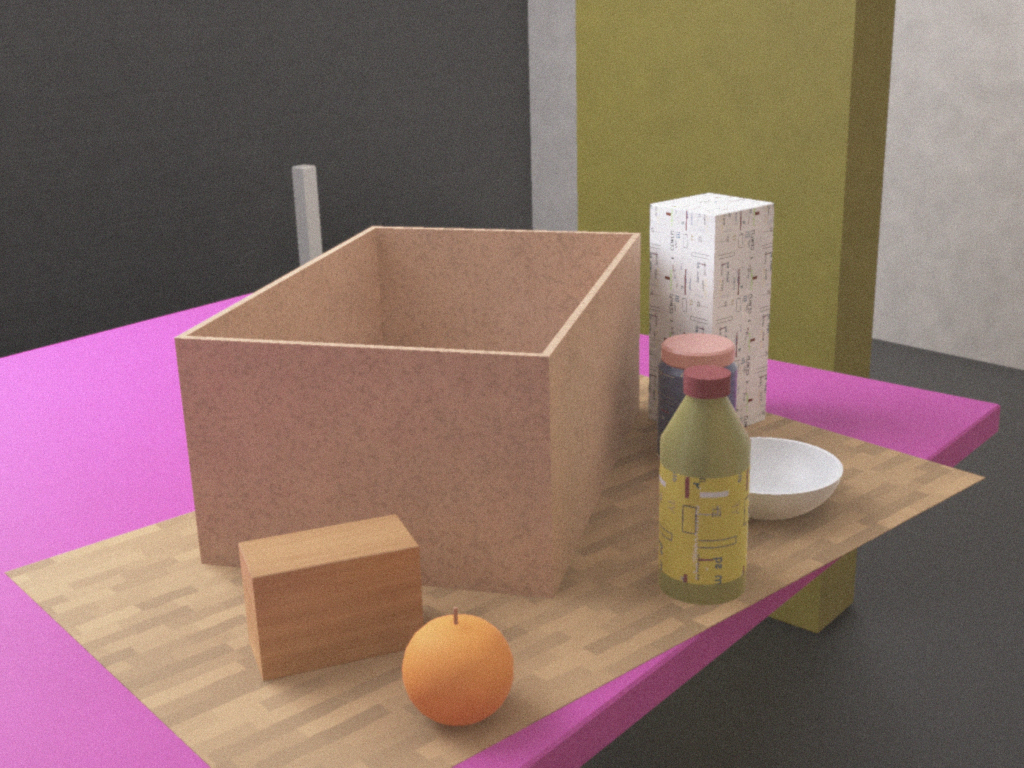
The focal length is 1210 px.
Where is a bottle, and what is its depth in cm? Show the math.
Position in the image: (704, 493)
Edge pixels: (702, 604), (707, 365)
Apparent span = sqrt((707 - 702)**2 + (604 - 365)**2) = 239 px
Physical span ~ 15.8 cm
Depth = focal length * physical span / apparent span = 1210 * 15.8 / 239 = 80.0 cm
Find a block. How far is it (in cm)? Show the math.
Position in the image: (331, 595)
Edge pixels: (246, 612), (420, 581)
Apparent span = sqrt((420 - 246)**2 + (612 - 581)**2) = 177 px
Physical span ~ 10.6 cm
Depth = focal length * physical span / apparent span = 1210 * 10.6 / 177 = 72.5 cm
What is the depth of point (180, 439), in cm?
111.7
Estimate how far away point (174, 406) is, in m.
1.205
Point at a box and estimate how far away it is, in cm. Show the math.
Position in the image: (713, 285)
Edge pixels: (649, 306), (769, 311)
Apparent span = sqrt((769 - 649)**2 + (311 - 306)**2) = 120 px
Physical span ~ 10.6 cm
Depth = focal length * physical span / apparent span = 1210 * 10.6 / 120 = 106.9 cm
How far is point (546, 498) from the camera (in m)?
0.790
